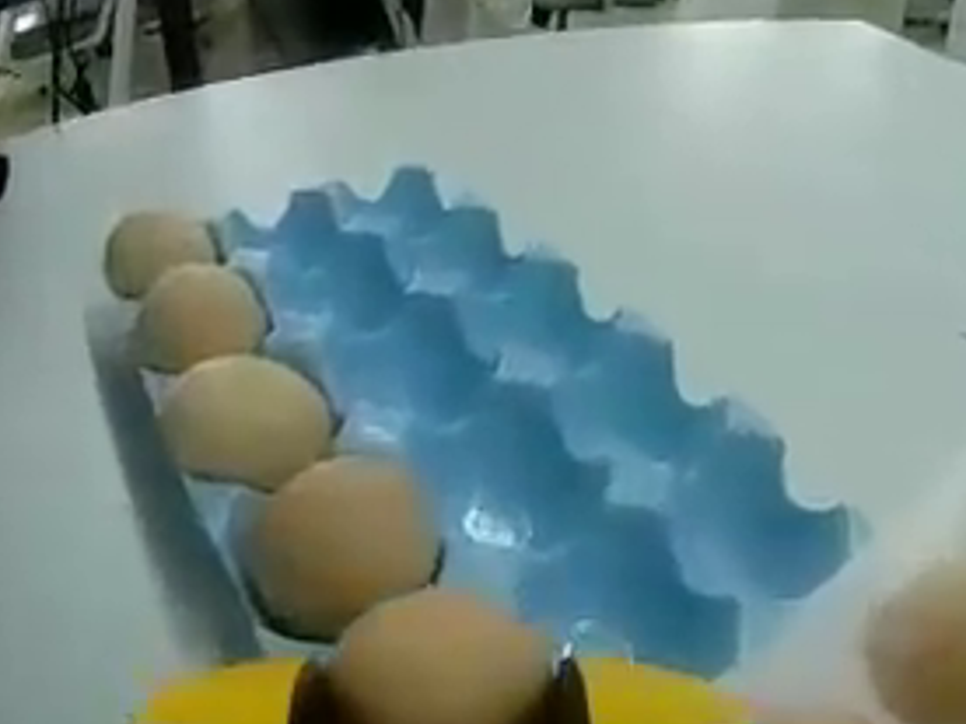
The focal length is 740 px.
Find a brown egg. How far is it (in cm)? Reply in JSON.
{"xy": [439, 680], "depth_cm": 9.9}
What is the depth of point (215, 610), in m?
0.179
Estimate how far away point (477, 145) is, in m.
0.412
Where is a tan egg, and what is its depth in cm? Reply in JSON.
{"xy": [344, 540], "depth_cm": 14.2}
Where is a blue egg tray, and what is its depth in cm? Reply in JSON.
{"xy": [610, 505], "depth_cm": 16.6}
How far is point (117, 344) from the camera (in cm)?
26.8
